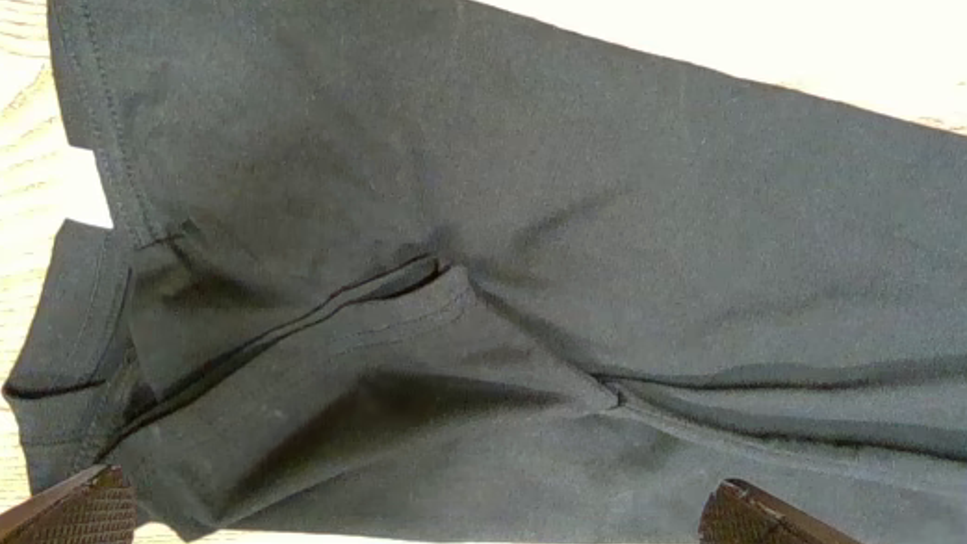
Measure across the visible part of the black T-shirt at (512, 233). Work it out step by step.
Physical span ~ 21.6 cm
Edges: (508, 540), (515, 18)
Span in the image = sqrt((515 - 508)**2 + (540 - 18)**2) = 522 px
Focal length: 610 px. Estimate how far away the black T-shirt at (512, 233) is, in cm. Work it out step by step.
Distance from the camera = focal length * physical span / span in the image = 610 * 21.6 / 522 = 25.2 cm
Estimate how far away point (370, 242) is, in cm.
24.1
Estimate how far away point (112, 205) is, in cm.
23.3
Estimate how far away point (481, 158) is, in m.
0.24
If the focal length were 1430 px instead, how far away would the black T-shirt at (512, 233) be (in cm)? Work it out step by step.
Distance from the camera = focal length * physical span / span in the image = 1430 * 21.6 / 522 = 59.2 cm
